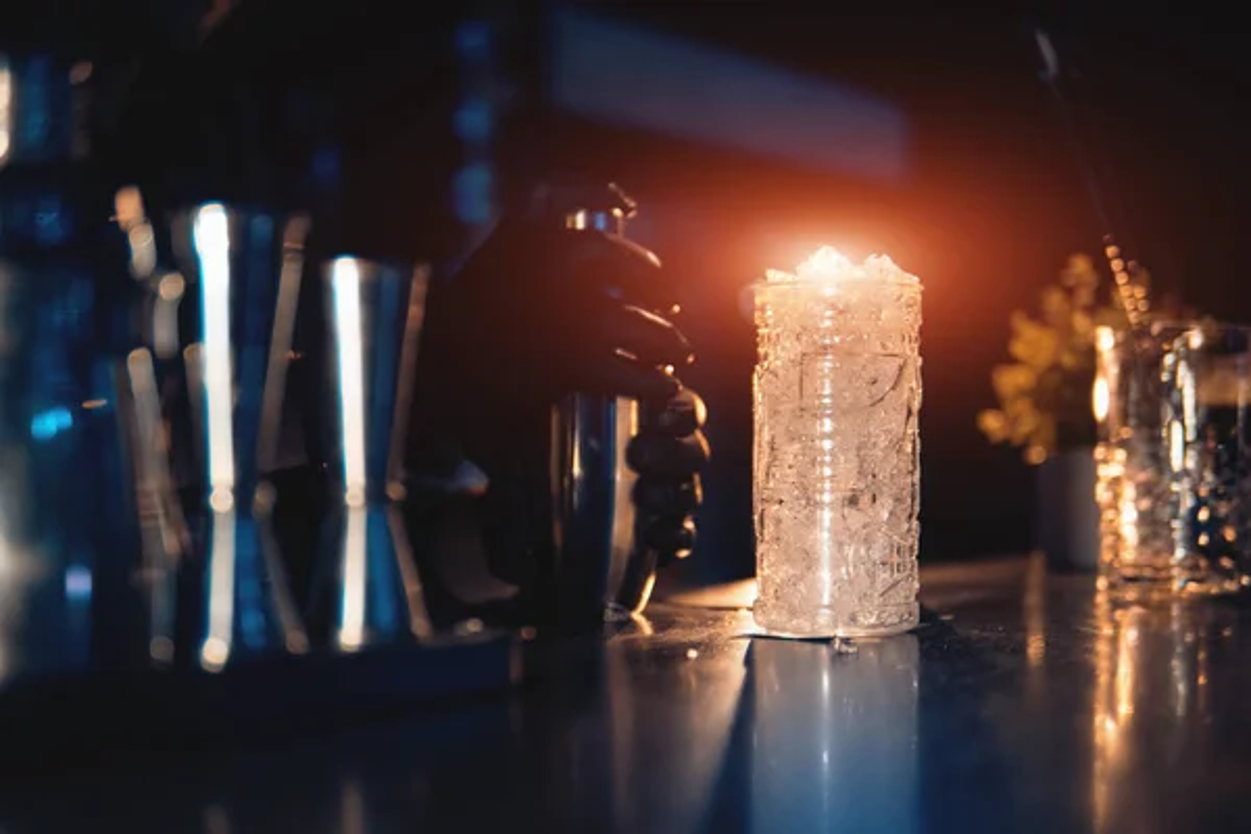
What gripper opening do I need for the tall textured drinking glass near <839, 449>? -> Somewhere near 6.8cm.
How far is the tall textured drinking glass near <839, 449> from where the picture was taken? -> 86.9cm from the camera.
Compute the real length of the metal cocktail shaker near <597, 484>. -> Somewhere around 18.5cm.
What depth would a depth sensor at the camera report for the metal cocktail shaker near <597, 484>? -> 89.5cm, roughly.
